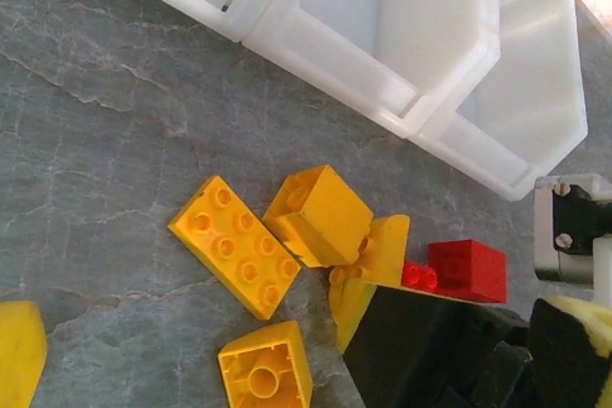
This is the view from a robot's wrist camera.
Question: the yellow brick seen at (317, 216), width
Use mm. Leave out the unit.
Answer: 51

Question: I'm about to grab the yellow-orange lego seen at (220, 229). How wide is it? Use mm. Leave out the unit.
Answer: 32

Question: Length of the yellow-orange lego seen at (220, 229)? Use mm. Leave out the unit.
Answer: 63

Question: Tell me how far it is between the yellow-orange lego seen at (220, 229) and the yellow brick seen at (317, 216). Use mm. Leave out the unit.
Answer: 45

